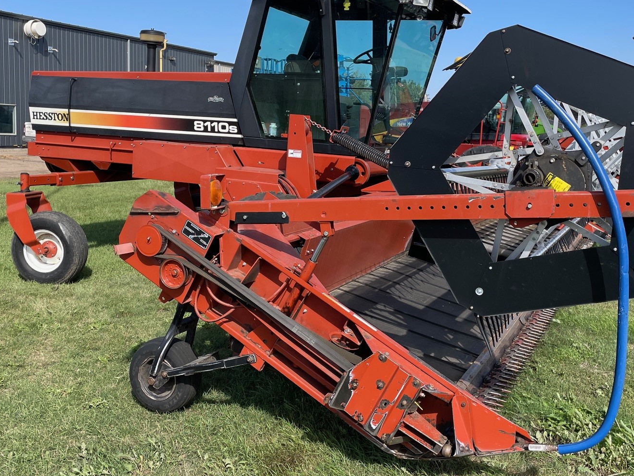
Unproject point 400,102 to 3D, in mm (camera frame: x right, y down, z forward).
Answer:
(773, -1257, 5739)

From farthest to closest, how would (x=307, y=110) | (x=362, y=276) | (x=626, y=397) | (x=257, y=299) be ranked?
1. (x=307, y=110)
2. (x=362, y=276)
3. (x=626, y=397)
4. (x=257, y=299)

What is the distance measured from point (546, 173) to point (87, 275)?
478cm

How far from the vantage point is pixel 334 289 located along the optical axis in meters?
4.05

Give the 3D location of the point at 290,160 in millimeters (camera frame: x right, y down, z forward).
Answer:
(-197, -575, 4590)

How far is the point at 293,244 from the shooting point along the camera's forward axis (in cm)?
380

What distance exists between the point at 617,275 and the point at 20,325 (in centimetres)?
413

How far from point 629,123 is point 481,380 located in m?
1.50

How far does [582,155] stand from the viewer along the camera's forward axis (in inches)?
113

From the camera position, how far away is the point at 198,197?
6.40 m

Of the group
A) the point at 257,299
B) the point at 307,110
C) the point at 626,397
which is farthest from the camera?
the point at 307,110

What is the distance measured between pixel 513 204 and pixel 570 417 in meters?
1.48

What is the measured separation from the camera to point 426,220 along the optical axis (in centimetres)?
268

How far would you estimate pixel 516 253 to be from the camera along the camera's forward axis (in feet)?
9.35

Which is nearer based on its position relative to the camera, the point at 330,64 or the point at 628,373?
the point at 628,373

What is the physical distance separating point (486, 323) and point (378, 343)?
1.40m

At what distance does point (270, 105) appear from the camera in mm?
5345

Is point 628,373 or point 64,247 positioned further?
point 64,247

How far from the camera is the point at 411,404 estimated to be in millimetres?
2618

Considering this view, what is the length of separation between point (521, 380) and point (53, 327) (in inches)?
132

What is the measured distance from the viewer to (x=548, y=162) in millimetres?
2823

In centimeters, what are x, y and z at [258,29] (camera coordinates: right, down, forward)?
(-50, -176, 517)

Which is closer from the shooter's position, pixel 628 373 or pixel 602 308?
pixel 628 373
